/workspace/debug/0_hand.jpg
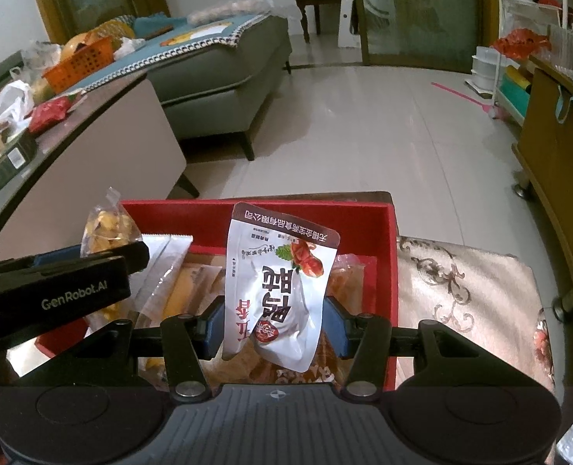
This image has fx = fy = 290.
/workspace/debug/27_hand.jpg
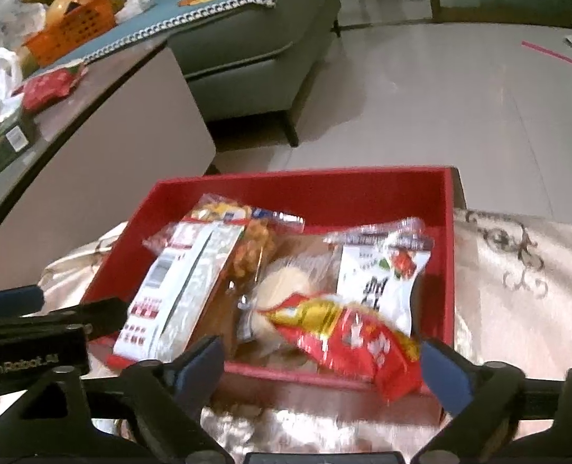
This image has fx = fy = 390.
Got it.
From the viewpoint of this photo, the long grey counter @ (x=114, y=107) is 22.0 in away.
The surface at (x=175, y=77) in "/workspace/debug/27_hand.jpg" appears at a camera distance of 27.5 in.
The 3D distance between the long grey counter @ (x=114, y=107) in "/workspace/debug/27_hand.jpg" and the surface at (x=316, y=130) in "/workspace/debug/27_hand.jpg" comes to 23.0 in.
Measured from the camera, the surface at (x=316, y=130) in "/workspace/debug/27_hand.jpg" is 40.2 in away.
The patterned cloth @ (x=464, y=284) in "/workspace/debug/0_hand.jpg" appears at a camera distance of 9.0 in.
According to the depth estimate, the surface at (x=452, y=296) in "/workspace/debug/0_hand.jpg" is 8.8 in from the camera.
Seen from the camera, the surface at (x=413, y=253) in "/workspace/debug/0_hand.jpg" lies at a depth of 10.5 in.
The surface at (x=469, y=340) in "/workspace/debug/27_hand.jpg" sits 10.0 in from the camera.
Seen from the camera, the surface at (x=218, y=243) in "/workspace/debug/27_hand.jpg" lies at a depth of 10.9 in.
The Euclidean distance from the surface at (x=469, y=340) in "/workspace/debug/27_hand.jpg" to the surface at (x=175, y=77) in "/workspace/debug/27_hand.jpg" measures 26.7 in.
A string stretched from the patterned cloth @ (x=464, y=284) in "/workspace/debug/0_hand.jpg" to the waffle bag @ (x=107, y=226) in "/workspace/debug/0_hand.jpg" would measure 11.6 in.
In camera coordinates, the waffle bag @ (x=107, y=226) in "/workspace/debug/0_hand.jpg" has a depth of 6.4 in.
